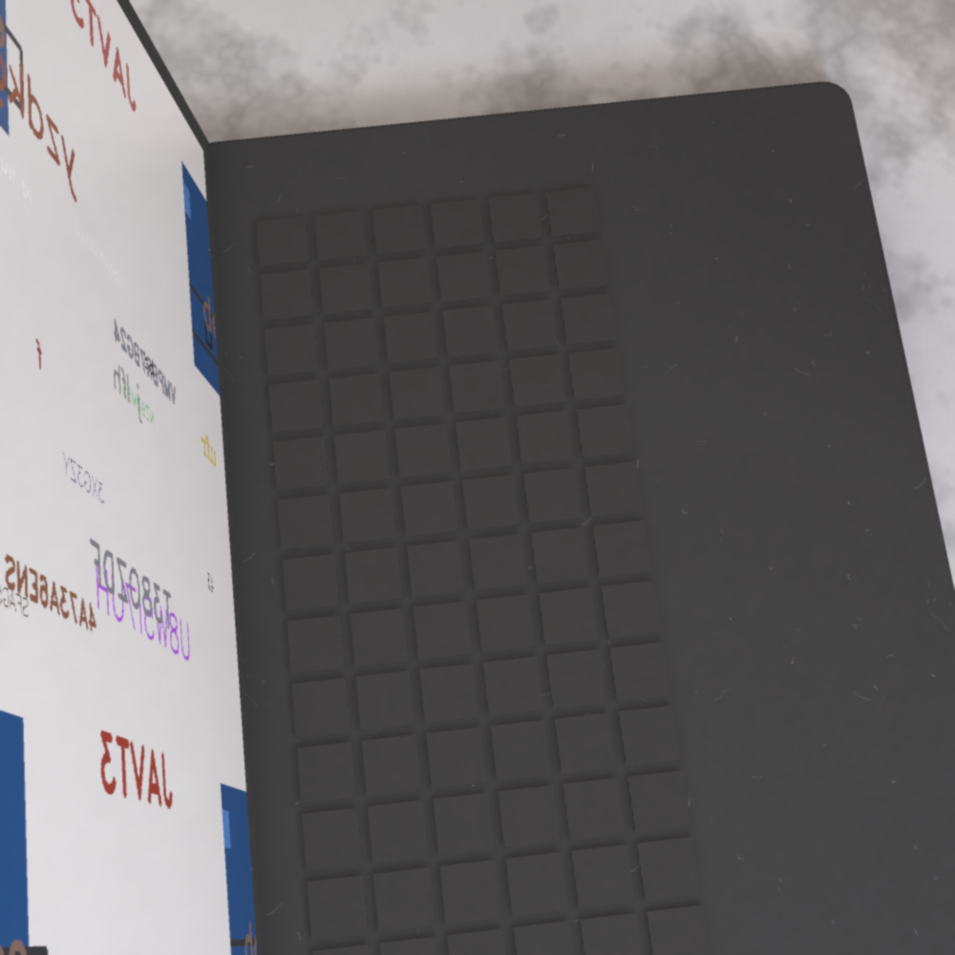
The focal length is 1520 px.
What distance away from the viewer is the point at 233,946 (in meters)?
0.396

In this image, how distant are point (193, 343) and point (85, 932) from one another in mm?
197

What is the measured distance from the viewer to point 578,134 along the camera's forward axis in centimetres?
50.4

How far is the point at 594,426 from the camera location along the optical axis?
47.3 centimetres

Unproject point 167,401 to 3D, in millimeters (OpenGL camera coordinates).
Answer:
(-83, 20, -407)

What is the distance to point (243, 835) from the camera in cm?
42.2

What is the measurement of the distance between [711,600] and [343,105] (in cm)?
21.2

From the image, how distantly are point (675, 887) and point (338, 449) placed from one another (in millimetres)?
165

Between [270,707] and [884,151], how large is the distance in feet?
0.907

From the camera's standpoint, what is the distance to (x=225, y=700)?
42.4cm

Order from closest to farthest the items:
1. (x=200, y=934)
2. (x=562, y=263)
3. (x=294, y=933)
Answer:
1. (x=200, y=934)
2. (x=294, y=933)
3. (x=562, y=263)

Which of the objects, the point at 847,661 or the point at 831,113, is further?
the point at 831,113

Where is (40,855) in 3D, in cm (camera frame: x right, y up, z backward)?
(-8.0, -6.9, -27.7)

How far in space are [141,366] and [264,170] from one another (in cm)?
13.5

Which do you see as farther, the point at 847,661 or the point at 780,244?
the point at 780,244

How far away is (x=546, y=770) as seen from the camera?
1.448 feet

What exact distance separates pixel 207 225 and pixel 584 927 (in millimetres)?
244

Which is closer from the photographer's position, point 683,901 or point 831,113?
point 683,901

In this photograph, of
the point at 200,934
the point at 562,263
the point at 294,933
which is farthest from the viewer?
the point at 562,263

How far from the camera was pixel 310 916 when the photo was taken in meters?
0.429

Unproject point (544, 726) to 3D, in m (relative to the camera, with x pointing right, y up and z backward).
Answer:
(0.020, -0.073, -0.445)

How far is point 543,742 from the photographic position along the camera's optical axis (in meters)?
0.444

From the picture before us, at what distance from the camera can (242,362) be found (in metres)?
0.480
